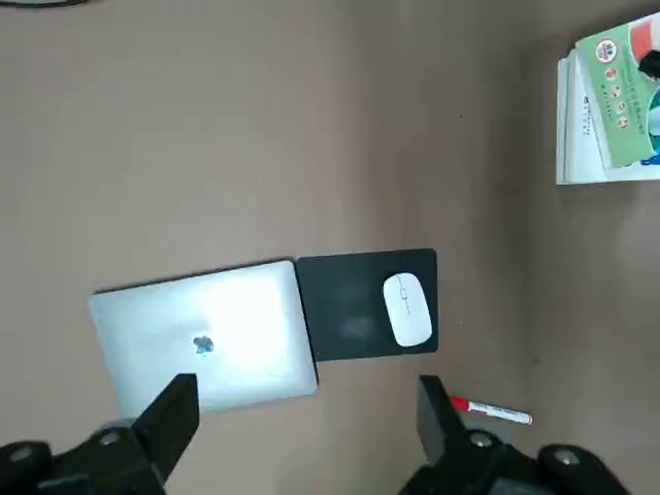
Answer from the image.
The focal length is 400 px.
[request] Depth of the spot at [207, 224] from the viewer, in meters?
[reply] 0.574 m
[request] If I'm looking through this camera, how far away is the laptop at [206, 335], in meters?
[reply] 0.591 m
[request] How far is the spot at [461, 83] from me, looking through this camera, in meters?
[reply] 0.553 m
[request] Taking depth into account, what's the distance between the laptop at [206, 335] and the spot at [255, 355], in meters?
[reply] 0.077 m
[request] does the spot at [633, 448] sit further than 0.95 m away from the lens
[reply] No
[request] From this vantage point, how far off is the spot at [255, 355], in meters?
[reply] 0.599 m
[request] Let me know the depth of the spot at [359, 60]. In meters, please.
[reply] 0.543 m
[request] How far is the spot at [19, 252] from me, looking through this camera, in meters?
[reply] 0.571 m
